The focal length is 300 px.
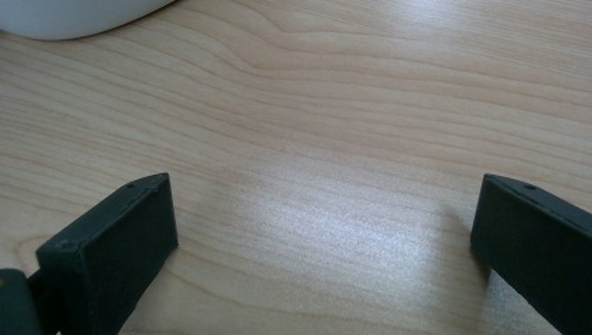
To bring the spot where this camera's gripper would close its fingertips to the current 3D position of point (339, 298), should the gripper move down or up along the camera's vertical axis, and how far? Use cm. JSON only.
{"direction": "down", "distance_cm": 3.0}

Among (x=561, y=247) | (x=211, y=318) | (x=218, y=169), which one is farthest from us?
(x=218, y=169)

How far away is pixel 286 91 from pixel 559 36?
0.126 m

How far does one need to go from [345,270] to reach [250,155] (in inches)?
1.99

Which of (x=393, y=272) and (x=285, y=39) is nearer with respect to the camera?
(x=393, y=272)

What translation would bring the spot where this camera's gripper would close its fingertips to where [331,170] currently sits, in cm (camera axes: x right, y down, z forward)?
(0.4, -0.7, -0.5)

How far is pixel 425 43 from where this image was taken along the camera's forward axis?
0.134 meters

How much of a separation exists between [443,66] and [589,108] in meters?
0.057

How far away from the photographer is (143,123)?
0.117m

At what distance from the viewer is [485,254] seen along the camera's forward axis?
3.19 inches

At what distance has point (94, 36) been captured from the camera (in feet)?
0.452

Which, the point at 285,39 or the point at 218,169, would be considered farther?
the point at 285,39

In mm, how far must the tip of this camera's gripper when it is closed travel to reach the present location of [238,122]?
40

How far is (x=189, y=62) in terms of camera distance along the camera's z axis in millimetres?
130

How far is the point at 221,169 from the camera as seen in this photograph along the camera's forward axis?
0.352 feet

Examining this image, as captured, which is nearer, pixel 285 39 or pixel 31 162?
pixel 31 162

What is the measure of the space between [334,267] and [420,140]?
0.057 meters

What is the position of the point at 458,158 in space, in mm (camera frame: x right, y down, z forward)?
(59, -4, 109)

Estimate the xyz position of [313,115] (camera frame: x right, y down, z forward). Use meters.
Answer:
(0.007, -0.021, 0.118)

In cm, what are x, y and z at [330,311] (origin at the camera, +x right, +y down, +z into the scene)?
(1.0, 4.1, 8.7)

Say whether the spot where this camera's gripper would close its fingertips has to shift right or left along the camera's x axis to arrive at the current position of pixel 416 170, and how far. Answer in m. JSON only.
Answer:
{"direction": "right", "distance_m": 0.034}

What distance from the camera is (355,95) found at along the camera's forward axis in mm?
122

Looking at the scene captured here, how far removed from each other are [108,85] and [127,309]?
0.317 feet

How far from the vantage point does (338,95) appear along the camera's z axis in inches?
4.80

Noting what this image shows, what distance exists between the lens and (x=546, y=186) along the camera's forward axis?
0.342ft

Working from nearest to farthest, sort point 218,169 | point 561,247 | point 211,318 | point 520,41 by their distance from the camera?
point 561,247, point 211,318, point 218,169, point 520,41
